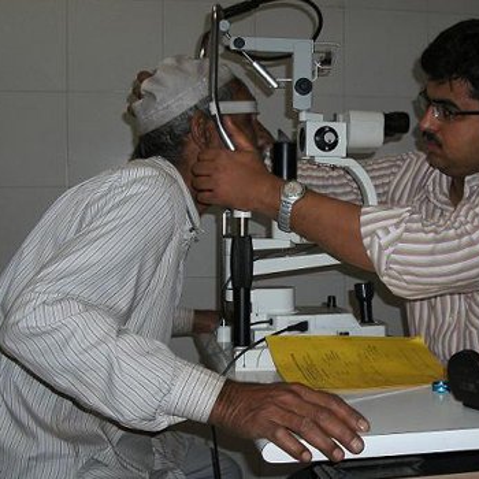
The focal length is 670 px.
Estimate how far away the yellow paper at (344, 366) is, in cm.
117.8
